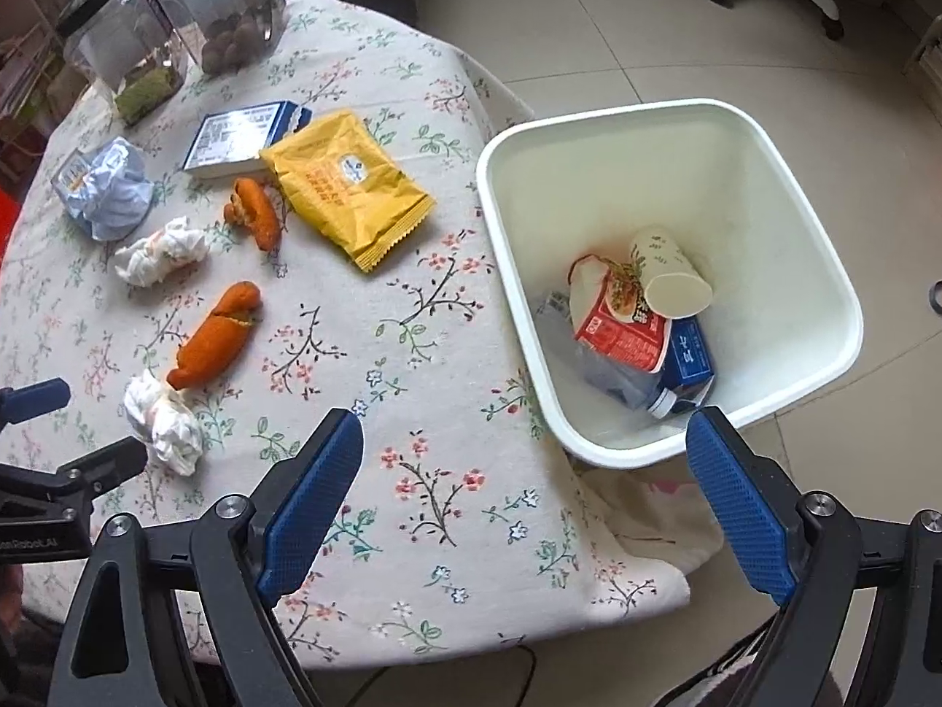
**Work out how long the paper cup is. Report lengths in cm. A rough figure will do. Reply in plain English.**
Looks like 10 cm.

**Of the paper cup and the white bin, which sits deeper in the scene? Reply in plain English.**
Probably the paper cup.

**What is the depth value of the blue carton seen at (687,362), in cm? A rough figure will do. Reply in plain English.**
Maybe 44 cm.

